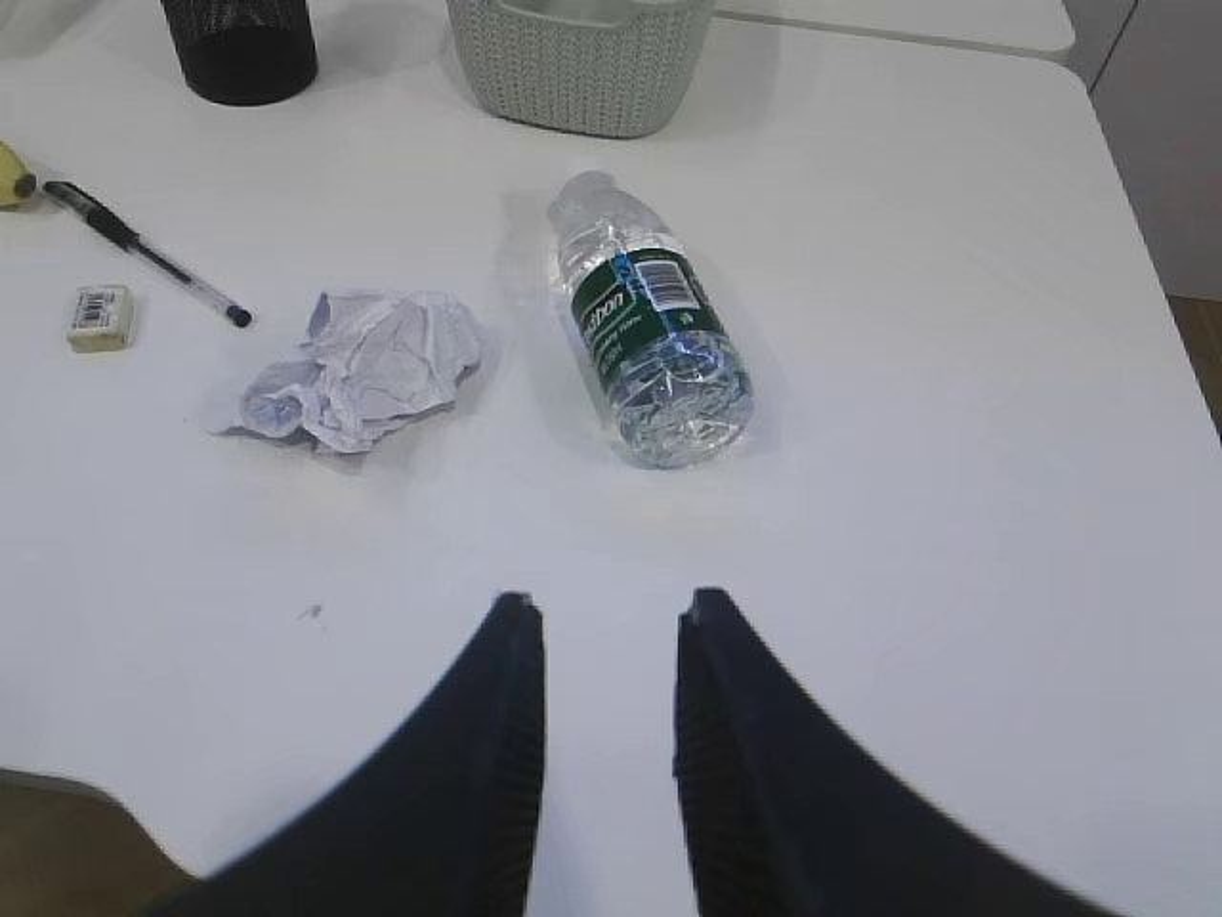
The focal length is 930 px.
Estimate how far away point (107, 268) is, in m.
0.470
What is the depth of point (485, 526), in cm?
39.4
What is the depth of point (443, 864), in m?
0.065
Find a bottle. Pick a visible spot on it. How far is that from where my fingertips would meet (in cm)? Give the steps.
Where the fingertips would meet: pixel (606, 619), depth ≈ 12.1 cm
Bottle: pixel (650, 325), depth ≈ 39.5 cm
Ahead = object depth - fingertip depth = 39.5 - 12.1 = 27.4 cm
Right of the fingertips ≈ 1.6 cm
Down from the fingertips ≈ -6.7 cm
Total distance = √(ahead² + right² + down²) = √(27.4² + 1.6² + (-6.7)²) = 28.3 cm
